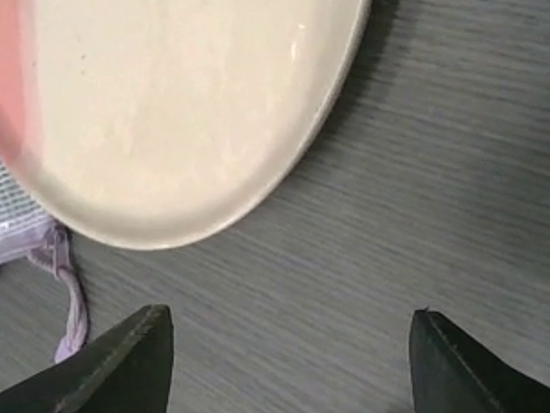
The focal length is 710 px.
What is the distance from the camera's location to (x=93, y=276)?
0.29 m

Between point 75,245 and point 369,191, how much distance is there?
0.15 metres

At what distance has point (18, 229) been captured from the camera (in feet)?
0.95

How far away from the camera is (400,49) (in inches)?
6.87

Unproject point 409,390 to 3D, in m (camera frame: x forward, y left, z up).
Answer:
(0.194, -0.038, -0.051)

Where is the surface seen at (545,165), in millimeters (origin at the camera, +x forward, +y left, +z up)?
(156, -60, 9)

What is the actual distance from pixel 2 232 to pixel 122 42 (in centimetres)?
10.6

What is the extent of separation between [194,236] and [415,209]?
0.07m

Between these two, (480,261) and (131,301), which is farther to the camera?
(131,301)

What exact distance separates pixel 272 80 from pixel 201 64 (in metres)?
0.03

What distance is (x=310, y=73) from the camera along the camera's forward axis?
182mm

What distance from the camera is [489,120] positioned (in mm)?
163

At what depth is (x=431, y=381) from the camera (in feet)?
0.40

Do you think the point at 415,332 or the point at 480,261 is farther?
the point at 480,261

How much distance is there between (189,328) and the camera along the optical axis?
25.3 centimetres

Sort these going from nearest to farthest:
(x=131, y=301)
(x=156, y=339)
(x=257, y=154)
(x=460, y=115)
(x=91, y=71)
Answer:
(x=156, y=339)
(x=460, y=115)
(x=257, y=154)
(x=91, y=71)
(x=131, y=301)

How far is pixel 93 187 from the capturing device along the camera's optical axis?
254mm

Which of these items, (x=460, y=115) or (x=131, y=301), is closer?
(x=460, y=115)

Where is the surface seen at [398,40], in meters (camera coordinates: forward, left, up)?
(0.174, -0.030, 0.040)

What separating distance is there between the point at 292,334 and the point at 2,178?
0.478ft

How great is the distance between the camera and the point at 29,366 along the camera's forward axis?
339mm

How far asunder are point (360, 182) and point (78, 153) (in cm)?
11.4

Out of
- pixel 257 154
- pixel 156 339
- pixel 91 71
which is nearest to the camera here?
pixel 156 339
